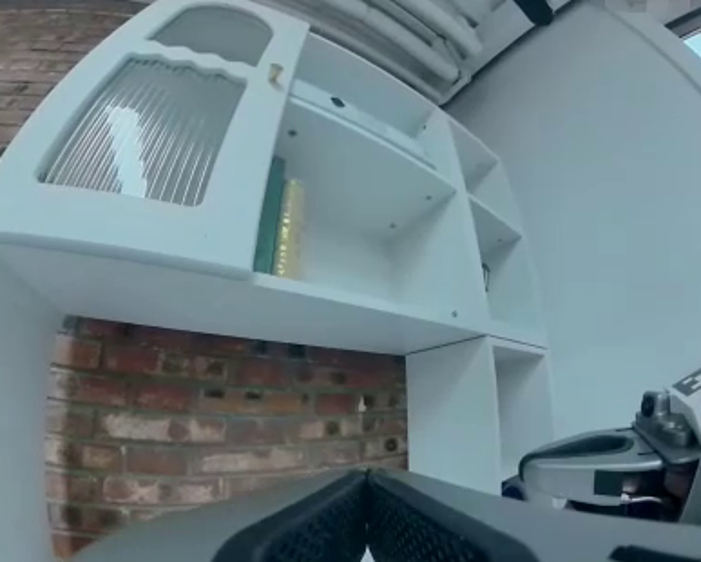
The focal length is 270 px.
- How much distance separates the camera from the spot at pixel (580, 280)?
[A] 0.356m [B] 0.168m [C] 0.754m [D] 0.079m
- C
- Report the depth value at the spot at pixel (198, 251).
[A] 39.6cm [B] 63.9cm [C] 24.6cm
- C
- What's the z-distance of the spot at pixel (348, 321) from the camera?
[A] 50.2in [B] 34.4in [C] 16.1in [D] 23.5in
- C
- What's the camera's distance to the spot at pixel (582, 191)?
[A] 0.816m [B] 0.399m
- A
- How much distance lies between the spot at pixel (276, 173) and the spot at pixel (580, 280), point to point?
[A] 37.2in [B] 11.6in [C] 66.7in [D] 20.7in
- A
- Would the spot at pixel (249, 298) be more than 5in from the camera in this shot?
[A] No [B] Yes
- B
